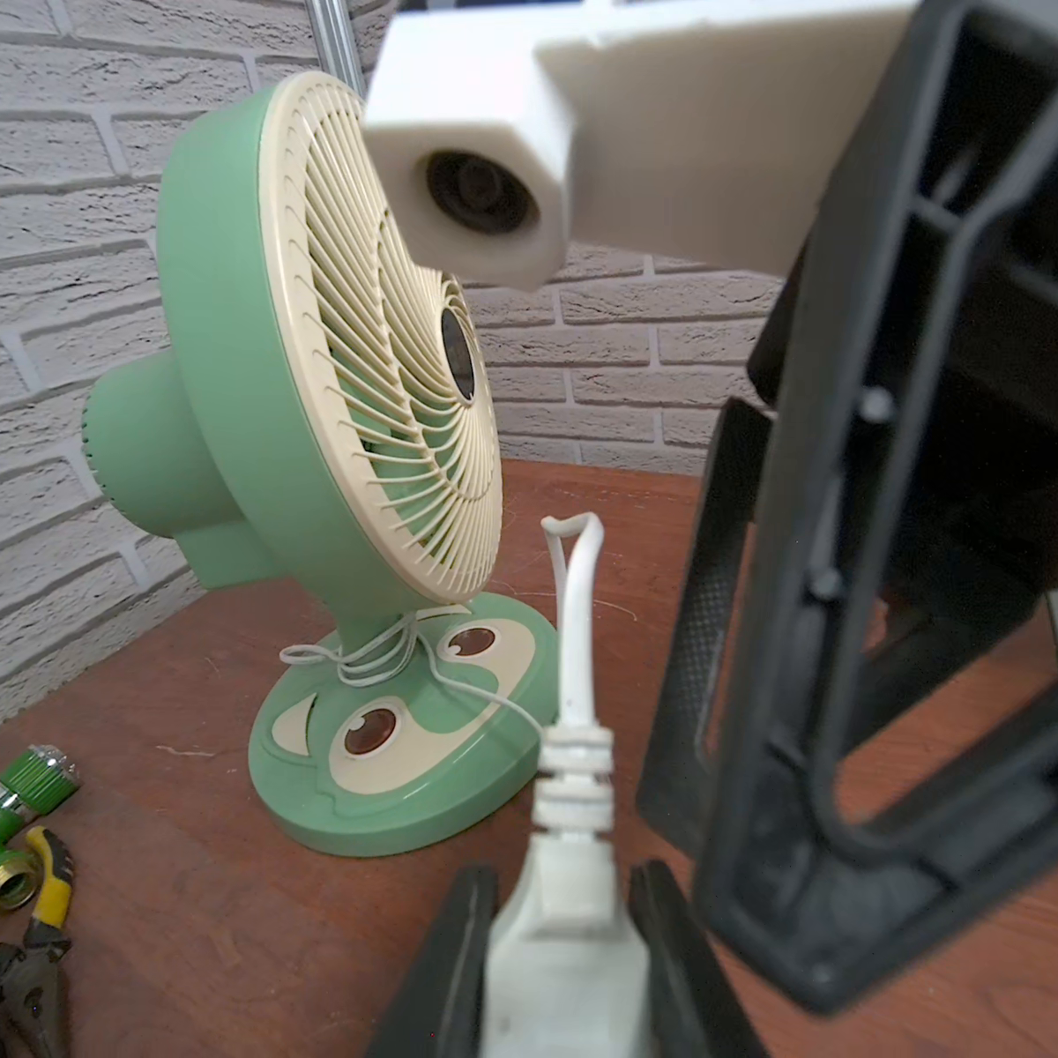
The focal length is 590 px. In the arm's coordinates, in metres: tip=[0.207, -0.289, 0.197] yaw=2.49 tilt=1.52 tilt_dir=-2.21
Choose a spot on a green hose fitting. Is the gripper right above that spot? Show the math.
Green hose fitting: pixel (35, 784)
Spot straight below the gripper: (569, 874)
Gap right in the picture ≈ -0.355 m
Gap up in the picture ≈ 0.191 m
Picture right, in the arm's axes = (cos(yaw), sin(yaw)) = (cos(2.49), sin(2.49)) = (-0.795, 0.606)
Picture up, in the arm's axes = (-sin(yaw), cos(yaw)) = (-0.606, -0.795)
Move = gap right × picture right + gap up × picture up = -0.355 × (-0.795, 0.606) + 0.191 × (-0.606, -0.795) = (0.166, -0.367) m
Goal = tip + move = (0.207, -0.289) + (0.166, -0.367) = (0.373, -0.656) m
Distance to move = √(0.166² + (-0.367)²) = 0.403 m
Lined up (within 0.02 m)? 0.403 ≥ 0.02, so no
